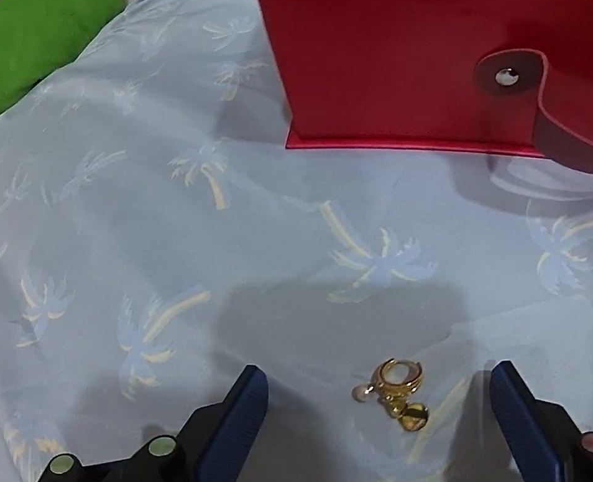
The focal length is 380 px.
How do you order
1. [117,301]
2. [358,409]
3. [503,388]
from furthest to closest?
1. [117,301]
2. [358,409]
3. [503,388]

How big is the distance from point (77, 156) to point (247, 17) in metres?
0.18

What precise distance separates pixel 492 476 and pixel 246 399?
7.9cm

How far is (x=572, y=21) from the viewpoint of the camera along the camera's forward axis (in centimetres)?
9.4

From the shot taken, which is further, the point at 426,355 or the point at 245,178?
the point at 245,178

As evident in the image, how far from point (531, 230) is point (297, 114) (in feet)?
0.39

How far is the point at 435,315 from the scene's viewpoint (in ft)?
0.41

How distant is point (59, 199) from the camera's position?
0.21m

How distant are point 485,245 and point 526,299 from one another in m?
0.03

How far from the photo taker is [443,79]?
0.14m

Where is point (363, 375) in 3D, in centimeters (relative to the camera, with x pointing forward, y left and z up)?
(11.9, -2.1, -4.4)

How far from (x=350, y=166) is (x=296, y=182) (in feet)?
0.09

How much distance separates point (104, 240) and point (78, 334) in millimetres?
50

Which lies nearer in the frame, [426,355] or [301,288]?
[426,355]

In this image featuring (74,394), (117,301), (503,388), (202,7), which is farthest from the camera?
(202,7)

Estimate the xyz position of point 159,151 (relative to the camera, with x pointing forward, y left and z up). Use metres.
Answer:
(0.210, 0.081, 0.052)

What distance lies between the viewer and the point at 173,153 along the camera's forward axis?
0.20 m

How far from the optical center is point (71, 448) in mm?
120

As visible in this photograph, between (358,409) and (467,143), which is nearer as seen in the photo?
(358,409)

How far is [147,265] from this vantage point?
0.16 metres

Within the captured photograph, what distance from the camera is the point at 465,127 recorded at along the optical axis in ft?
0.52

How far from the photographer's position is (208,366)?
0.430 feet

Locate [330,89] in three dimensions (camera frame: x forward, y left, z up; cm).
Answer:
(15.7, -1.3, 6.6)
